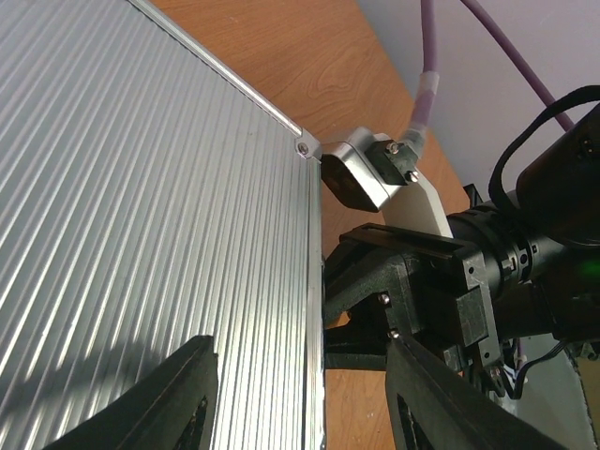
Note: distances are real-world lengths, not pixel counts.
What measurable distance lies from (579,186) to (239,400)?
0.569ft

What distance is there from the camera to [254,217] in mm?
140

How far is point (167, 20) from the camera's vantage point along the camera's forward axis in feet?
0.465

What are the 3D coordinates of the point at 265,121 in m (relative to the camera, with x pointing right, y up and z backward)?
(-0.014, 0.047, -0.165)

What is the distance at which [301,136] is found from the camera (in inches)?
7.09

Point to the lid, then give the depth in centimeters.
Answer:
(141,206), 10.9 centimeters

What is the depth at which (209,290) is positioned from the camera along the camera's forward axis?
114mm

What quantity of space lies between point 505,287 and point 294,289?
132 mm

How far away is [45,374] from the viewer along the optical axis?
7.6cm

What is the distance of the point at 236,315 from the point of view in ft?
0.386

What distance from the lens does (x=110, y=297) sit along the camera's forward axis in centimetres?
9.2

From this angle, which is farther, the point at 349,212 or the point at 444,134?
the point at 444,134

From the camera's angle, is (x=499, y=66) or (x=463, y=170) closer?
(x=499, y=66)

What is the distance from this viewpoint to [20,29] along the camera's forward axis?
101mm

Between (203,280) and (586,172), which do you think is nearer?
(203,280)

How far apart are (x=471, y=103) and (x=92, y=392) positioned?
0.701 m

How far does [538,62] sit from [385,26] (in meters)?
0.248

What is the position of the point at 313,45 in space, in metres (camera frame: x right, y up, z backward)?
(0.018, 0.193, -0.390)
